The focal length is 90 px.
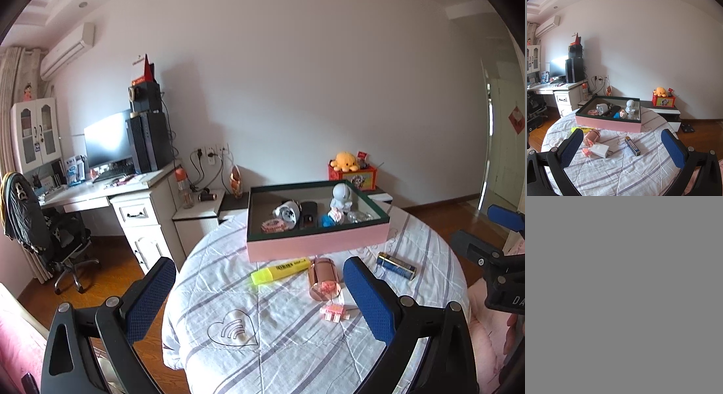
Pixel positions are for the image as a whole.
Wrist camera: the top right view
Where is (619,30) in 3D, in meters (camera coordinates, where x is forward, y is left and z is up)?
(1.201, 0.071, 1.079)

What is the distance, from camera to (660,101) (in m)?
1.291

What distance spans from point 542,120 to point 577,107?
111.3cm

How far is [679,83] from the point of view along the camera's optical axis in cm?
137.1

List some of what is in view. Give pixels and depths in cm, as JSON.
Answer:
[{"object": "white charger plug", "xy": [600, 151], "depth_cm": 23.5}]

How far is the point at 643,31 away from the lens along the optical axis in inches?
46.13

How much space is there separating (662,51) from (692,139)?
1.497 metres

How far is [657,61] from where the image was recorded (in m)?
1.308

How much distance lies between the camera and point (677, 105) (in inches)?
58.94

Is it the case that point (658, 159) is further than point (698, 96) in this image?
No

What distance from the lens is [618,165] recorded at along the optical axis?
20.7cm

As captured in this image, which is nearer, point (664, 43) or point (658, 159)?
point (658, 159)

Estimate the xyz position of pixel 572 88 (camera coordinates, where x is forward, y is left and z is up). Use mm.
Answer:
(1108, 710, 140)

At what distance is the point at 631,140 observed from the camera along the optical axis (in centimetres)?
28.5

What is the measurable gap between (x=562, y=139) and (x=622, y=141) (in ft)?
0.758

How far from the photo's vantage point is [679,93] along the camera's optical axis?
1423 mm

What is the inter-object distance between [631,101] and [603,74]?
112.8cm

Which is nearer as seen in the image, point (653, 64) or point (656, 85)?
point (653, 64)
